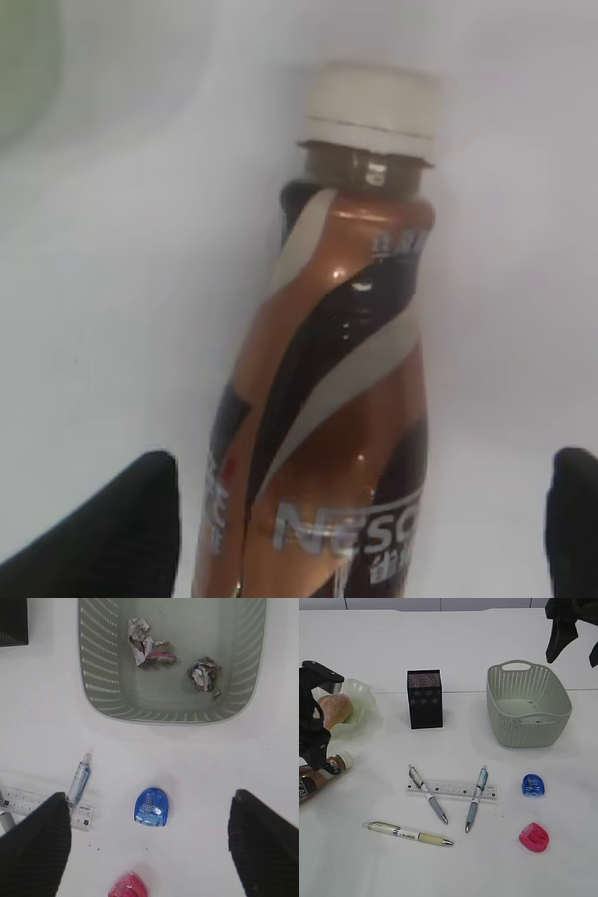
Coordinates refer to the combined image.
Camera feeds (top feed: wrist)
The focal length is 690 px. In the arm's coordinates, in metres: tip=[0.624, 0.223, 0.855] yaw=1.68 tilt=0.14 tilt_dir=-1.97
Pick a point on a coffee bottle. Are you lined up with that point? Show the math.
Coffee bottle: at (327, 410)
Where the gripper would land: (381, 403)
Offset right in the picture ≈ -0.012 m
Offset up in the picture ≈ -0.001 m
Picture right, in the arm's axes = (cos(yaw), sin(yaw)) = (cos(1.68), sin(1.68)) = (-0.109, 0.994)
Picture up, in the arm's axes = (-sin(yaw), cos(yaw)) = (-0.994, -0.109)
Move = offset right * picture right + offset up * picture up = -0.012 * (-0.109, 0.994) + (-0.001) * (-0.994, -0.109) = (0.002, -0.012) m
Target = tip + move = (0.624, 0.223) + (0.002, -0.012) = (0.626, 0.211) m
Length of the move = sqrt(0.002^2 + (-0.012)^2) = 0.012 m
Lined up (within 0.02 m)? 0.012 < 0.02, so yes
